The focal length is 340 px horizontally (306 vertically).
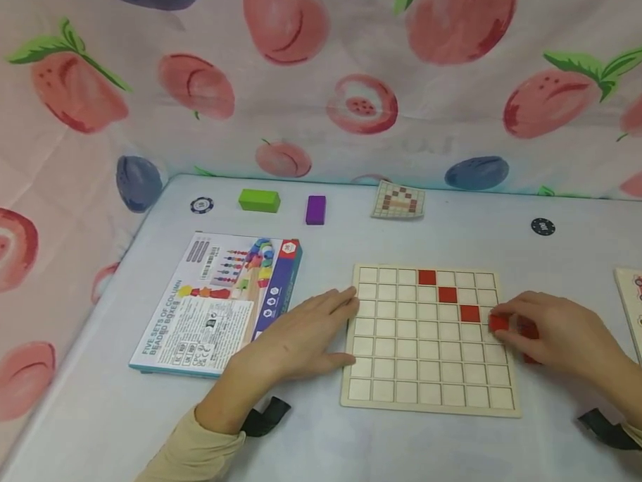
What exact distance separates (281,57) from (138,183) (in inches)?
13.68

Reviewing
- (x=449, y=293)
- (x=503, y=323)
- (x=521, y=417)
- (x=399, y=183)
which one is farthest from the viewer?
(x=399, y=183)

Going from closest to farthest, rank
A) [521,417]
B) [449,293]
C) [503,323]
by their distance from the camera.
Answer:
[521,417], [503,323], [449,293]

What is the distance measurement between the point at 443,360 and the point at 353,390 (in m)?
0.126

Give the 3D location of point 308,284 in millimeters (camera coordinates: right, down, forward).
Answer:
(-17, 74, 521)

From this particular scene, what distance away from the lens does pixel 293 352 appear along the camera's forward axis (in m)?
0.360

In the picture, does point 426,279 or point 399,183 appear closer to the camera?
point 426,279

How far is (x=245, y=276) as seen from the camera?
19.77 inches

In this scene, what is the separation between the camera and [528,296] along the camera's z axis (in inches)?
15.46

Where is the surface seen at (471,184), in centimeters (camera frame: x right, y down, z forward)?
(26.3, -11.0, 56.4)

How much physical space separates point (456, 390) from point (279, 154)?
0.470m

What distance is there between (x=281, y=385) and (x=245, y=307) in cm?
12.3

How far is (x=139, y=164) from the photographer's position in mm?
611

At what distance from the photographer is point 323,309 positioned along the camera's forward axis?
422mm

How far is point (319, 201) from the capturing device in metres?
0.601

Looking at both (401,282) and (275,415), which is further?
(401,282)

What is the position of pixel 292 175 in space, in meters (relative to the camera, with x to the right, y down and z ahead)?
(-0.050, -0.131, 0.621)

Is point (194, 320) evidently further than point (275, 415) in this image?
Yes

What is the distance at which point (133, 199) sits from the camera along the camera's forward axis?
593mm

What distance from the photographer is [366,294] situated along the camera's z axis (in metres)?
0.494

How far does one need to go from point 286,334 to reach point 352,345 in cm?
12.0

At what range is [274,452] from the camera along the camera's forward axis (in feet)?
1.310

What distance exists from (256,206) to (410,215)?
0.266 meters
